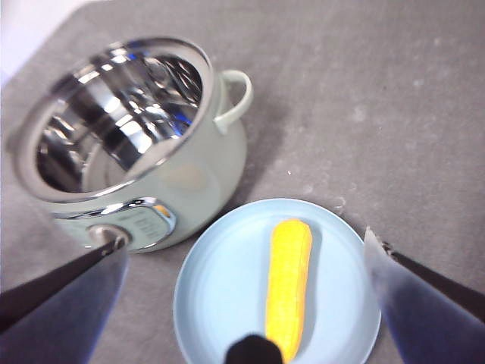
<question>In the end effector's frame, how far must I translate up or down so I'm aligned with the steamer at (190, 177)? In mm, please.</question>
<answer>45 mm down</answer>
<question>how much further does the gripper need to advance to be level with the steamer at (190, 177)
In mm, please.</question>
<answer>197 mm</answer>
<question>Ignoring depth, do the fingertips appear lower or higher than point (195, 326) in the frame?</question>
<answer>Higher</answer>
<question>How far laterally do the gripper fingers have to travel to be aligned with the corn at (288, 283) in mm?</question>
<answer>37 mm to the right</answer>
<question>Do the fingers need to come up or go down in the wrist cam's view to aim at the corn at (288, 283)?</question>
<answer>Down</answer>
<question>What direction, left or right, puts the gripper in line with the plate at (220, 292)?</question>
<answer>Left</answer>
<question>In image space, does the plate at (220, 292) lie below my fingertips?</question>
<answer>Yes</answer>
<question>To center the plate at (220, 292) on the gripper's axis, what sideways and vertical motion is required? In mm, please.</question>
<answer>29 mm to the left / 166 mm down</answer>
